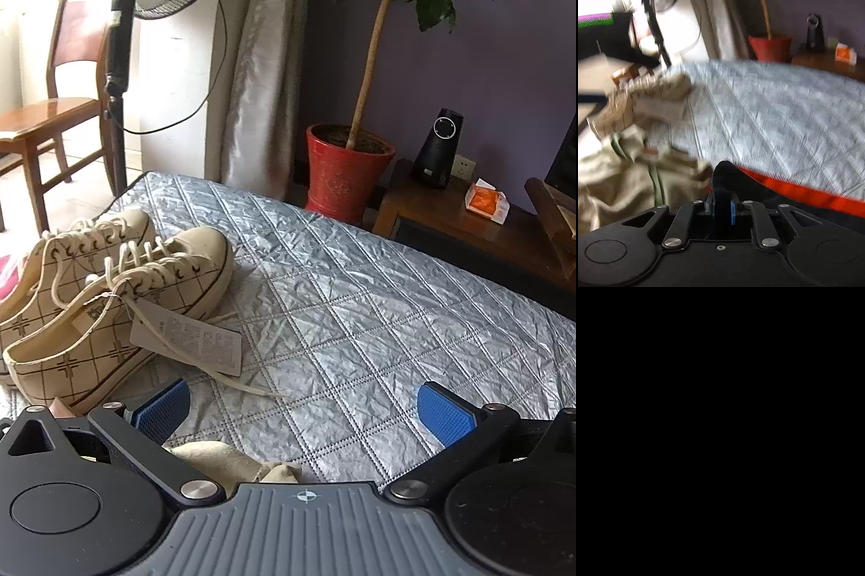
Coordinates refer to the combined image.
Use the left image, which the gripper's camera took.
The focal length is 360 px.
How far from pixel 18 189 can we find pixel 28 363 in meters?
1.576

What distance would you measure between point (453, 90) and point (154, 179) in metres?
1.020

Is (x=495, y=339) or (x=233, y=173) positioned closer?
(x=495, y=339)

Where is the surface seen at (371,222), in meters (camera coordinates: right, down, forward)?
(0.245, -0.193, 1.023)

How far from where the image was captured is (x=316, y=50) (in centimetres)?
103.8

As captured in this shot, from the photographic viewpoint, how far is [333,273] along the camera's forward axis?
0.435 meters

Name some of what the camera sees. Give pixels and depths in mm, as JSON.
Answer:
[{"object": "paper tag", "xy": [188, 338], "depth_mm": 304}, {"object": "wooden chair", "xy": [31, 126], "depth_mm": 743}, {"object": "red plant pot", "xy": [345, 170], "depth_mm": 891}, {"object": "low wooden stand", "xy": [497, 231], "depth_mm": 899}, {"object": "silver quilted bed", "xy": [402, 316], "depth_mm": 401}]

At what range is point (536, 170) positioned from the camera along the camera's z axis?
1.020m

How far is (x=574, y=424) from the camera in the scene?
7.0cm

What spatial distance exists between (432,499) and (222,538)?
40 mm

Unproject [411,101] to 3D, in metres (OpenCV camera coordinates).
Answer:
(0.422, -0.657, 1.066)

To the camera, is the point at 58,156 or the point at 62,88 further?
the point at 58,156

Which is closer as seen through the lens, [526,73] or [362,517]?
[362,517]

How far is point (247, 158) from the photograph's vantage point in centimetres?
102.0

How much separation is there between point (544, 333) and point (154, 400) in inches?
20.12

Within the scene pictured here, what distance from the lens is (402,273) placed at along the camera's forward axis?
46.2cm

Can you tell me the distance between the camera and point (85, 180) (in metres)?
1.232

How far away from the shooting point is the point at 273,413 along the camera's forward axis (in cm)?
29.8
